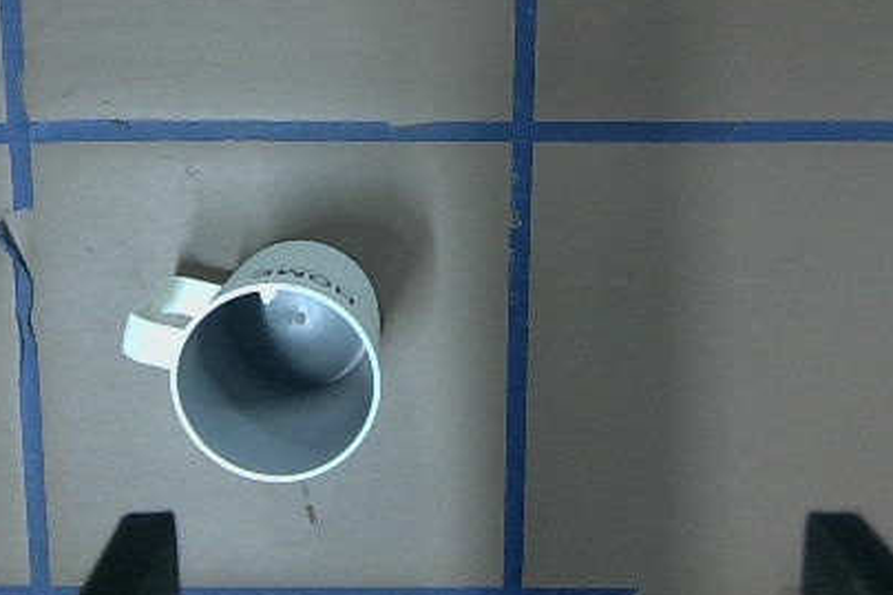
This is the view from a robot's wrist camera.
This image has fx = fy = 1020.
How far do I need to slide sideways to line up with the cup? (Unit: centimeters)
8.0 centimetres to the left

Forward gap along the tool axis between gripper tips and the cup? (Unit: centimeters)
34.2 centimetres

